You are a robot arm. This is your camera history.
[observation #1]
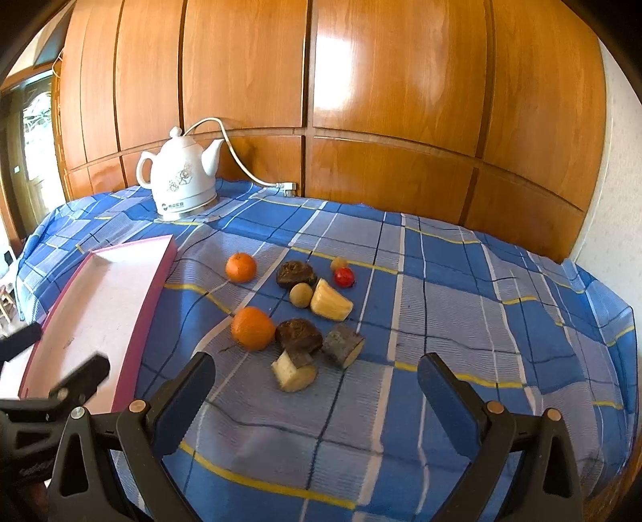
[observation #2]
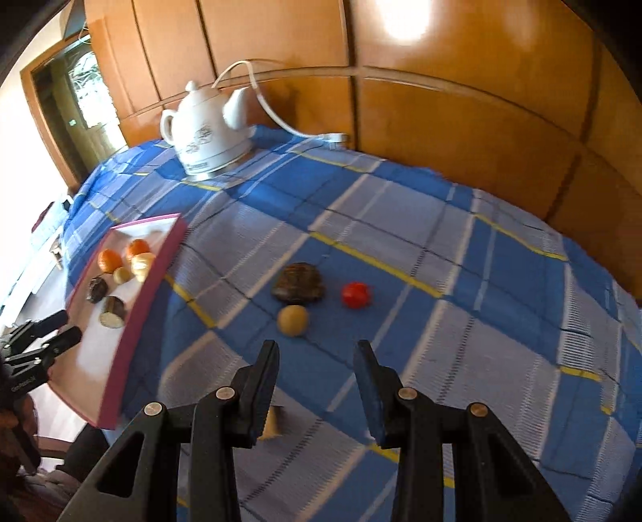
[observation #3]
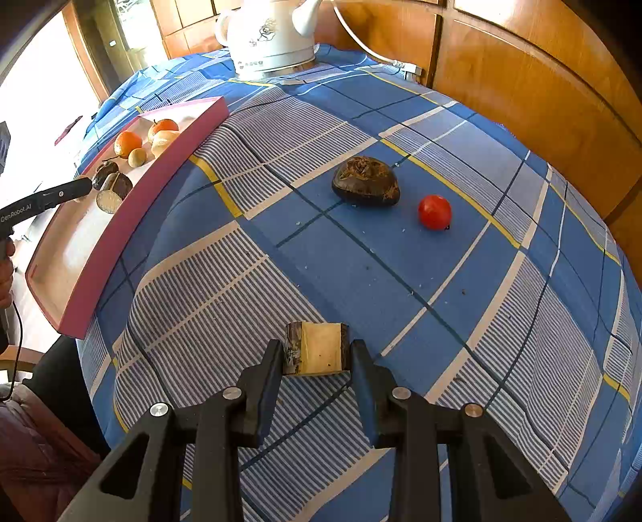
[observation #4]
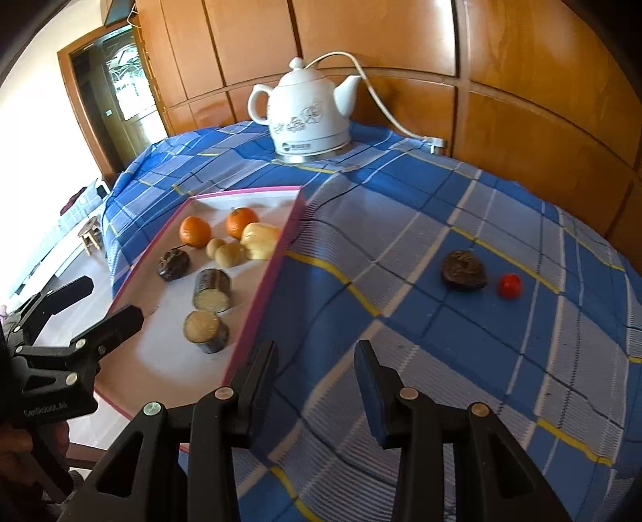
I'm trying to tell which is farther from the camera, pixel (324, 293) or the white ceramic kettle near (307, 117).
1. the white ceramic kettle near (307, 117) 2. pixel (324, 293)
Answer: 1
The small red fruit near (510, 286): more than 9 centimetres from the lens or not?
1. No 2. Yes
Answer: 2
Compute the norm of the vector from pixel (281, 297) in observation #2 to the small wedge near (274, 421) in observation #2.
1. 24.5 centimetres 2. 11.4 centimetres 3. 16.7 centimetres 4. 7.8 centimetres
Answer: 2
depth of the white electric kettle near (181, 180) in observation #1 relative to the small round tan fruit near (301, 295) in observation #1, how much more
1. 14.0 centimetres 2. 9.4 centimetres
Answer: 1
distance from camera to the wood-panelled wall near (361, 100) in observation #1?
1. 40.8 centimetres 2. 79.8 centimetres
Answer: 1
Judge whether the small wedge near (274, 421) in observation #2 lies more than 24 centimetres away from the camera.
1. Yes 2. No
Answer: 2
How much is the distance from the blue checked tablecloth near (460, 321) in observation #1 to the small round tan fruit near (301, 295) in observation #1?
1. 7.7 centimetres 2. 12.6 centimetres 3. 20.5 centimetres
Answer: 3
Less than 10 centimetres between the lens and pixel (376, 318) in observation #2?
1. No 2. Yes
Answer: 1
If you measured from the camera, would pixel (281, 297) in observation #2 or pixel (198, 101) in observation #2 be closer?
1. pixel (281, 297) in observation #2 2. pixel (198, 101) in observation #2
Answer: 1
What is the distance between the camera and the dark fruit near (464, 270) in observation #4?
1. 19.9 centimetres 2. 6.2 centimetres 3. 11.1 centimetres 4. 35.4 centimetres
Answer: 1
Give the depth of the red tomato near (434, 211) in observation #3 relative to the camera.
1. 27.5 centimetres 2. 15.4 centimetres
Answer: 2
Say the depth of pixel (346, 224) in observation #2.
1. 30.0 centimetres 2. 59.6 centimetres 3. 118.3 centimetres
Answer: 1
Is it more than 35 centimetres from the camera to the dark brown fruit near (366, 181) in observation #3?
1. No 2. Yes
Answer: 1
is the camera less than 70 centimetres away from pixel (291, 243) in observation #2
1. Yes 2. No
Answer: 1
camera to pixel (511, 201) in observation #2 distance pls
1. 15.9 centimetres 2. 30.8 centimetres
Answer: 2
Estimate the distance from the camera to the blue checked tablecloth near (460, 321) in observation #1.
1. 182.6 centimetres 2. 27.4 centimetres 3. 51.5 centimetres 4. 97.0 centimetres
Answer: 2
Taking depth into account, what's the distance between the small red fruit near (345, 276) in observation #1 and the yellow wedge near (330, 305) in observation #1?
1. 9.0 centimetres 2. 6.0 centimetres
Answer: 2
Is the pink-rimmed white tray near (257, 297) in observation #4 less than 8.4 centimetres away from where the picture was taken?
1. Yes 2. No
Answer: 2
